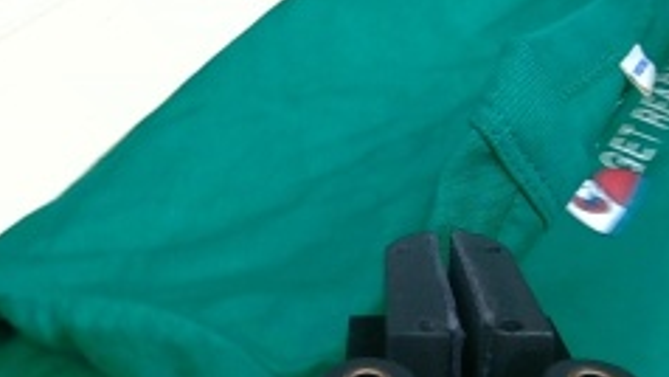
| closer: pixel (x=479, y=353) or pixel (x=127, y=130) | pixel (x=479, y=353) |
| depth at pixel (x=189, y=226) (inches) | 8.6 |
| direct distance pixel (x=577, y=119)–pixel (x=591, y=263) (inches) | 2.5 |
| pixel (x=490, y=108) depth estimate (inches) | 4.8 |
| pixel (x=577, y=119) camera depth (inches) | 5.7 |
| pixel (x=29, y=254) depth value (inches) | 8.4 |
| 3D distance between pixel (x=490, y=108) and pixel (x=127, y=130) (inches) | 7.0 |
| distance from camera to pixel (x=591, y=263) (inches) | 7.4 |
